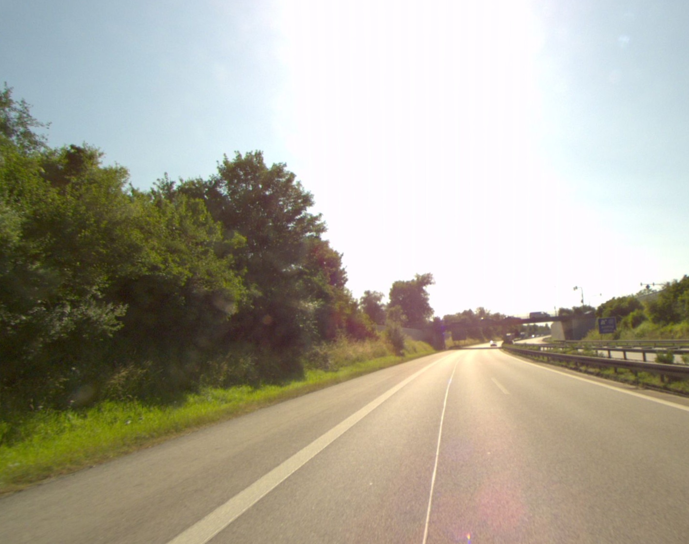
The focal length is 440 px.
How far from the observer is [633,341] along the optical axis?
42341 mm

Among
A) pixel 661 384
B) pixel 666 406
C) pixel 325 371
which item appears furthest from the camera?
pixel 325 371

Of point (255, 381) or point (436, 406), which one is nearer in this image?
point (436, 406)

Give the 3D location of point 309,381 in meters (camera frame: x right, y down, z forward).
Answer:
(-1.55, 5.52, 22.18)

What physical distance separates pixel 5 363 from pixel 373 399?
8.40m

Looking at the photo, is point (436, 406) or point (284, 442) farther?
point (436, 406)

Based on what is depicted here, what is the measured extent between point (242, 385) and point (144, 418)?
6.67m

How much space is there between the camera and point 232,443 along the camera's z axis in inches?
319

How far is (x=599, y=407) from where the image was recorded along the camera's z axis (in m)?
9.27

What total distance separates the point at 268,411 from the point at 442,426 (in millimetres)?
5568

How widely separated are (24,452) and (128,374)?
14.7ft

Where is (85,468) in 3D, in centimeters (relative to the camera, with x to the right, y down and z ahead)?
(-363, 290, 699)

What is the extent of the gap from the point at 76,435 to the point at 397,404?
23.3ft

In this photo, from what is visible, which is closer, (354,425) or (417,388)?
(354,425)

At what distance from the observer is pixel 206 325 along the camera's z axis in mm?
19418

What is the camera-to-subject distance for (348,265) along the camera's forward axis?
154 ft

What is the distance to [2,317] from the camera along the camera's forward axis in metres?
11.2

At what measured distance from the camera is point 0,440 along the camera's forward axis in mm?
9324

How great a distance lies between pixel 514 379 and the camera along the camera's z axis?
17.4 m

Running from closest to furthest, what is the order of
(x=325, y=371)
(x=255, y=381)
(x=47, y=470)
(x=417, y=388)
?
(x=47, y=470) < (x=417, y=388) < (x=255, y=381) < (x=325, y=371)

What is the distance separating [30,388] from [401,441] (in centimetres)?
860

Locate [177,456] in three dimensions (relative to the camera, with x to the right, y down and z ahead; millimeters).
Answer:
(-2548, 2948, 7338)

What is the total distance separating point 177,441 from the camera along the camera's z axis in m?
8.79
